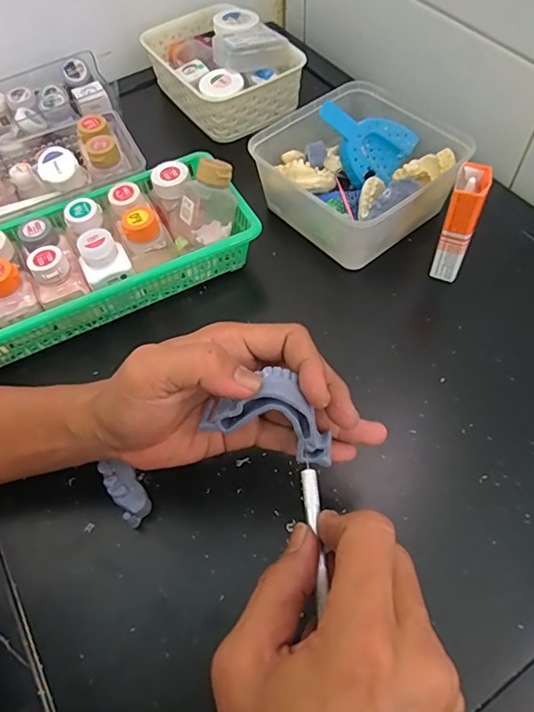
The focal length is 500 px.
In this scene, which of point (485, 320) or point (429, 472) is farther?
point (485, 320)

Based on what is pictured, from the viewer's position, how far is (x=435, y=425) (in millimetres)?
386

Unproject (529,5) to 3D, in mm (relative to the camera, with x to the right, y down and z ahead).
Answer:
(397, -531, 749)

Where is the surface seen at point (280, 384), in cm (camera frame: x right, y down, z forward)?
(0.8, 1.6, 27.4)

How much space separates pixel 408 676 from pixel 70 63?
661 mm

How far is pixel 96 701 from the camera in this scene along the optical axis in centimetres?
30.3

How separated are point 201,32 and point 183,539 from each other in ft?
2.106

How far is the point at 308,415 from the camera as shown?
0.896 feet

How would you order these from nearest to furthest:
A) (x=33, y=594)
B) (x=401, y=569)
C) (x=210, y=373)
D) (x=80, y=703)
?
1. (x=401, y=569)
2. (x=210, y=373)
3. (x=80, y=703)
4. (x=33, y=594)

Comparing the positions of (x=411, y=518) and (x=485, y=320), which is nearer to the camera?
(x=411, y=518)

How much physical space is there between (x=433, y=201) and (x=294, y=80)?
0.243m

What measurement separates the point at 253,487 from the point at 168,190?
27.5 cm

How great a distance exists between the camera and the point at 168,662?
1.032ft

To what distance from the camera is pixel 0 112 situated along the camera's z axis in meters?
0.567

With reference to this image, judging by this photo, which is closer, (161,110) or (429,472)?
(429,472)

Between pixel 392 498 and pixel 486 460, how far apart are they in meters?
0.077

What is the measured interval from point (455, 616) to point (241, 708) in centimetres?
18.5

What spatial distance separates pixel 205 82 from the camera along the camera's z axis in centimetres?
56.6

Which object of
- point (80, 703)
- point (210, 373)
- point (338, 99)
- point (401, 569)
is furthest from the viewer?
point (338, 99)

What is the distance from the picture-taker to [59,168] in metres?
0.449

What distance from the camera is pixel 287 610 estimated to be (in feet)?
0.707

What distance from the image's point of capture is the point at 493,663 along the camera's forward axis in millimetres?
303

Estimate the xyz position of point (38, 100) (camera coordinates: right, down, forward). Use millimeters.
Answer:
(-260, -291, 563)
